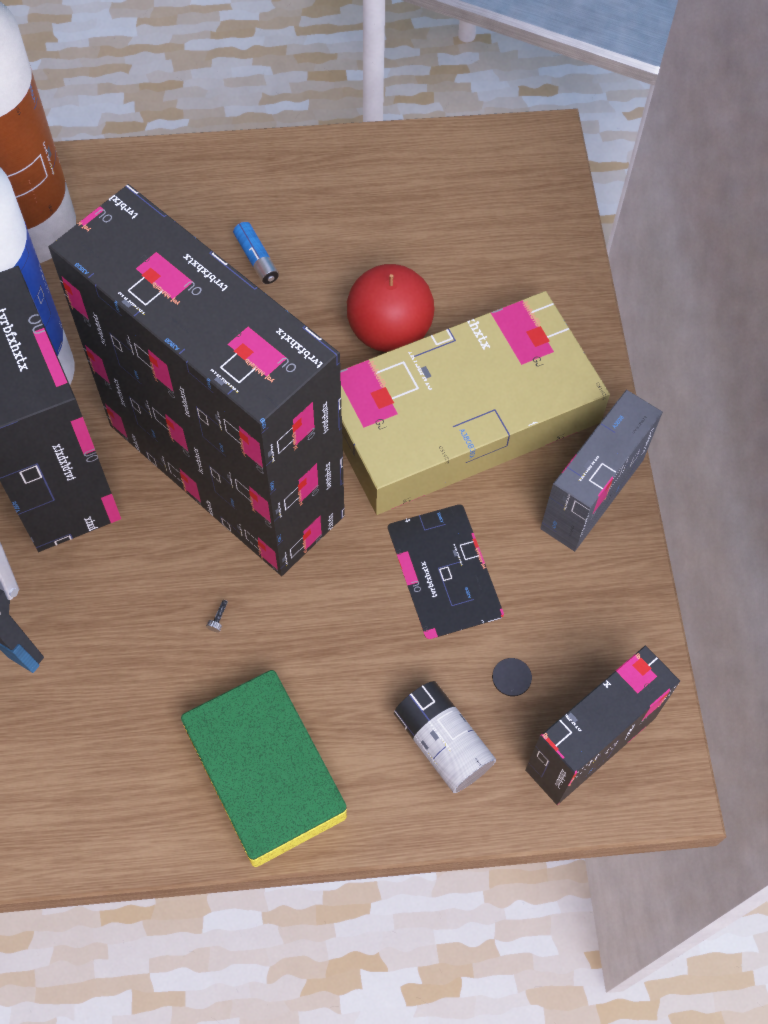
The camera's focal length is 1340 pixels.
> The box seen at <208, 376> is how far from the camera? Write numbers in words.
Seven hundred six millimetres
> Is the battery seen at <256, 253> less than 600 millimetres from the camera?
No
> Distance of the bolt seen at <215, 622> from the lens? Write numbers in words.
Eight hundred fifty-four millimetres
> The point at <518, 321> is how far from the bolt seen at <215, 622>? Write numbers in words.
Two hundred ninety-two millimetres
